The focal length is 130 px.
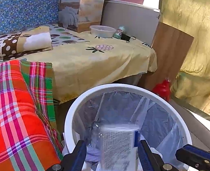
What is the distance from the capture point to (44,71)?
44.0 centimetres

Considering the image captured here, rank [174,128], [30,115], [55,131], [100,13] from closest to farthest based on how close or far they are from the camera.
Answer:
[30,115]
[174,128]
[55,131]
[100,13]

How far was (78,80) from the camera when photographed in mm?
588

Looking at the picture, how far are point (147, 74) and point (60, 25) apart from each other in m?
1.05

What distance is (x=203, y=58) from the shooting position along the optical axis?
0.73 metres

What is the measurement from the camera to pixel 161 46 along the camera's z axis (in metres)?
0.90

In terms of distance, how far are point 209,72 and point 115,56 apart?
748 mm

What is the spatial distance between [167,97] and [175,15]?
0.69m

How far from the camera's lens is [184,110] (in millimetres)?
911

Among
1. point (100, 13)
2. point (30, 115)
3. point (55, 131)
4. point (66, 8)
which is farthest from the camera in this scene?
point (100, 13)

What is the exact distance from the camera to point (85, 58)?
0.60 m

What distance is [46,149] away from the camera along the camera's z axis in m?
0.14

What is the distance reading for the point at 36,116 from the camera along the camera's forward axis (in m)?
0.19

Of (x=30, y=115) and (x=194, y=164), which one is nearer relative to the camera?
(x=194, y=164)

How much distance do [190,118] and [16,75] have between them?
119.0cm

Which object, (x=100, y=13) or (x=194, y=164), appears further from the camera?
(x=100, y=13)

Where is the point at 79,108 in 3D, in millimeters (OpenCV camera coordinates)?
(-48, 42, 229)

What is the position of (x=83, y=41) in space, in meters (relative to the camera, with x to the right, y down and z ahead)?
(-0.150, -0.310, 0.839)

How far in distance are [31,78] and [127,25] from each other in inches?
38.50

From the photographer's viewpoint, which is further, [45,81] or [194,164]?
[45,81]

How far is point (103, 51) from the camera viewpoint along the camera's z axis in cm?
70.8

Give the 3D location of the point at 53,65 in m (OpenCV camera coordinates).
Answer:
(-0.215, -0.089, 0.496)

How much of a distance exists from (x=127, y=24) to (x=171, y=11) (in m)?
0.43
